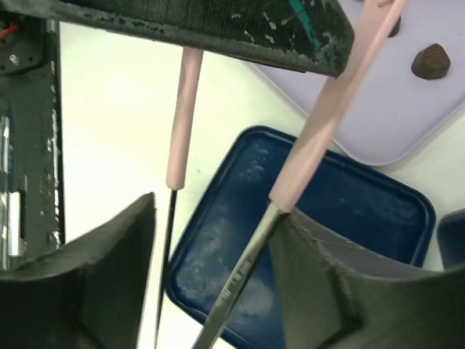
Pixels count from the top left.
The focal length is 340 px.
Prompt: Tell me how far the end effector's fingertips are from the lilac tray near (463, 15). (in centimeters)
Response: The lilac tray near (463, 15) is 34.7 cm away.

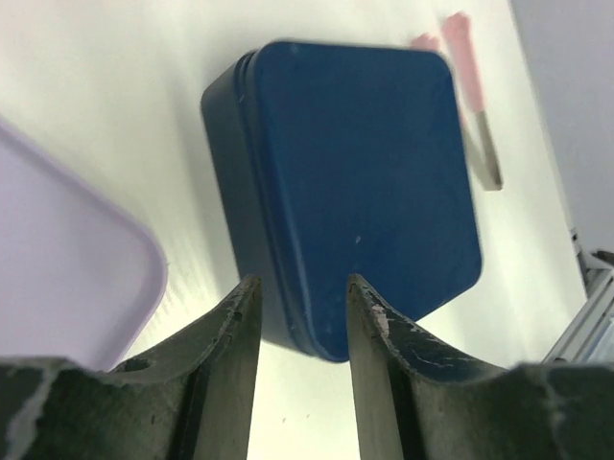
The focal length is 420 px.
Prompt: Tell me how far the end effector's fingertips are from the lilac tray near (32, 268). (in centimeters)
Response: The lilac tray near (32, 268) is 15.1 cm away.

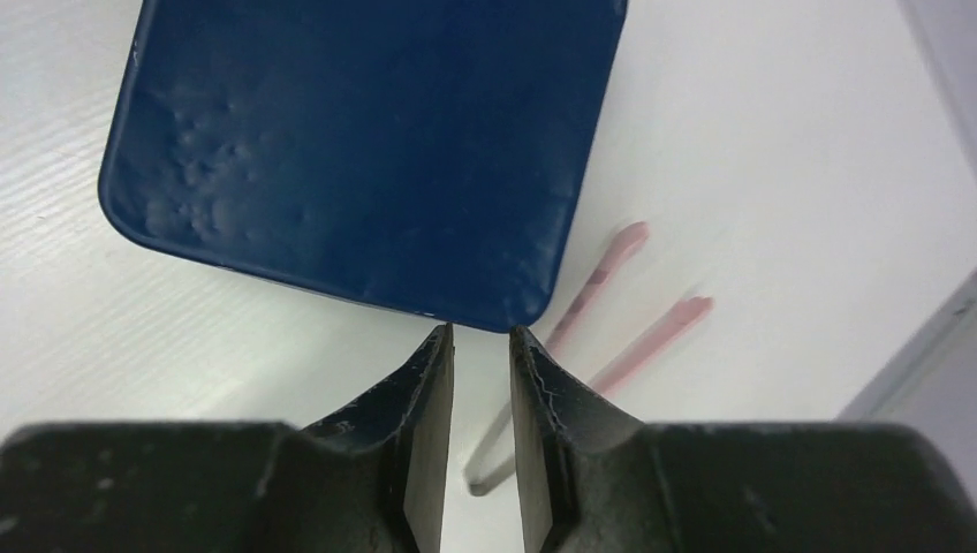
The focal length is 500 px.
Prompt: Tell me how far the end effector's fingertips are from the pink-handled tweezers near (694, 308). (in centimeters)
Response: The pink-handled tweezers near (694, 308) is 21.4 cm away.

